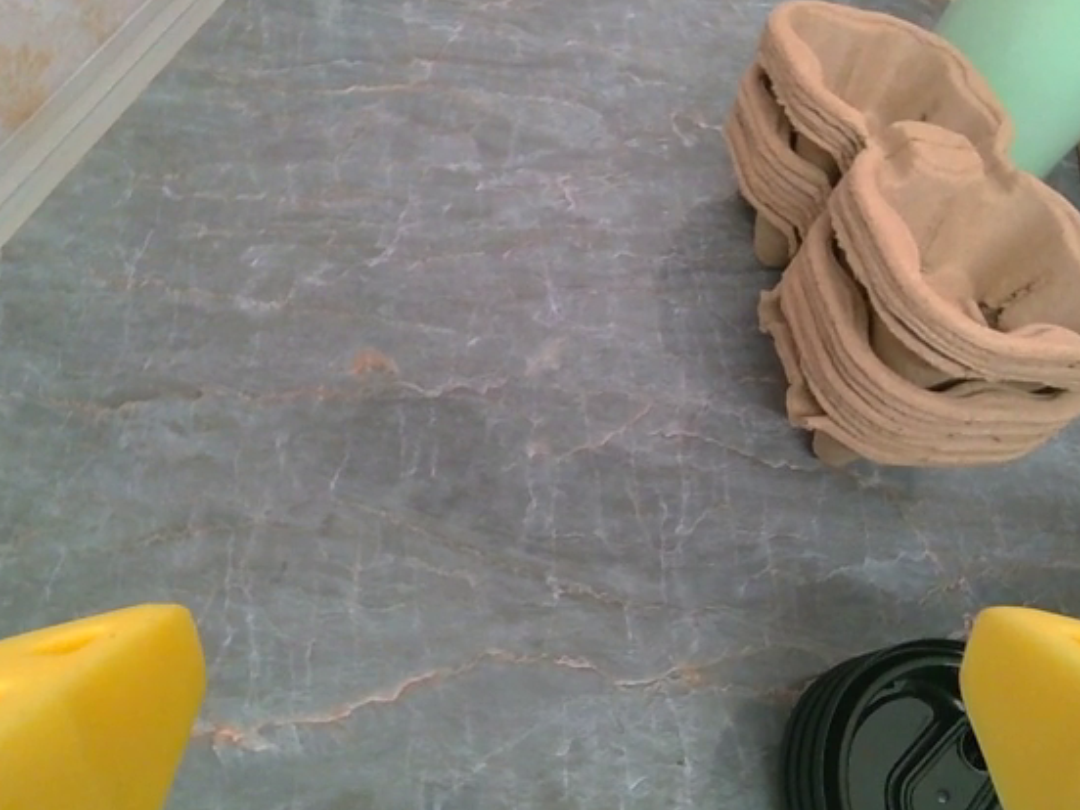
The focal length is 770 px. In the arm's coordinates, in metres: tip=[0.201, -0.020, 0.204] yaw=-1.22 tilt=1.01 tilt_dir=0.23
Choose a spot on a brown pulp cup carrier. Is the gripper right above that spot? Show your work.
Brown pulp cup carrier: at (979, 265)
Going straight down, the gripper lands at: (481, 763)
Offset right in the picture ≈ 0.187 m
Offset up in the picture ≈ 0.176 m
Picture right, in the arm's axes = (cos(yaw), sin(yaw)) = (cos(-1.22), sin(-1.22)) = (0.344, -0.939)
Picture up, in the arm's axes = (-sin(yaw), cos(yaw)) = (0.939, 0.344)
Move = offset right · picture right + offset up · picture up = 0.187 · (0.344, -0.939) + 0.176 · (0.939, 0.344) = (0.230, -0.115) m
New position = tip + move = (0.201, -0.020) + (0.230, -0.115) = (0.431, -0.135) m
Distance to move = √(0.230² + (-0.115)²) = 0.257 m
Lined up (within 0.02 m)? 0.257 ≥ 0.02, so no
